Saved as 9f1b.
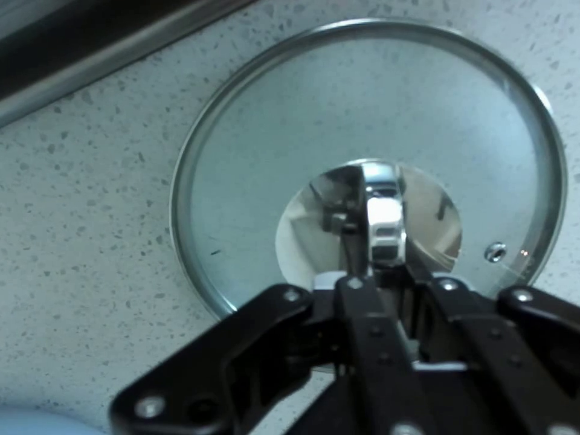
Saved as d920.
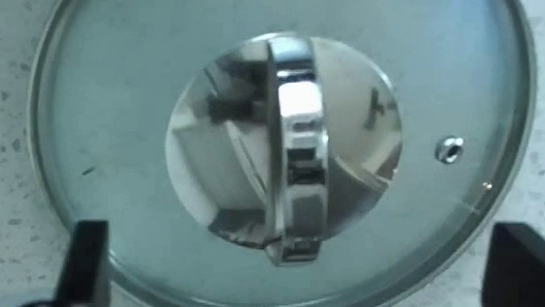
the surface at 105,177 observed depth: 25.8 cm
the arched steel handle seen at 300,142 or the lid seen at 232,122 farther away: The lid
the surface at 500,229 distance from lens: 16.4 cm
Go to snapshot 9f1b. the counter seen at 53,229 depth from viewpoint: 20.5 cm
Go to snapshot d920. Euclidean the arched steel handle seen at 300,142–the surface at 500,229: 5.9 cm
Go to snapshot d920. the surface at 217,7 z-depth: 24.0 cm
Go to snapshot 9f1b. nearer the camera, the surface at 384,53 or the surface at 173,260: The surface at 384,53
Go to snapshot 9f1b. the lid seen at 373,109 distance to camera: 19.3 cm
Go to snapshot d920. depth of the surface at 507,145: 27.7 cm
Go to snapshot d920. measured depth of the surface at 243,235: 27.7 cm
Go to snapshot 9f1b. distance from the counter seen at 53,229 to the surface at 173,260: 5.6 cm
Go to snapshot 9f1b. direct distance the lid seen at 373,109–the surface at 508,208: 8.5 cm
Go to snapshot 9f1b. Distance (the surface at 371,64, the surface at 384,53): 0.7 cm
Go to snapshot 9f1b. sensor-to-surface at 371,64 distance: 18.5 cm
